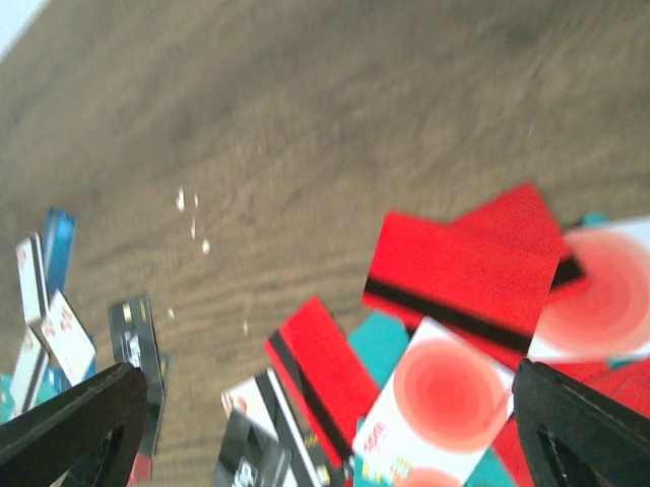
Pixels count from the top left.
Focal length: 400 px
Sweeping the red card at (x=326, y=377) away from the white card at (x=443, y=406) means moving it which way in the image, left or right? left
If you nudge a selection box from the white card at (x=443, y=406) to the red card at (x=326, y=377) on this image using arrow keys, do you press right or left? left
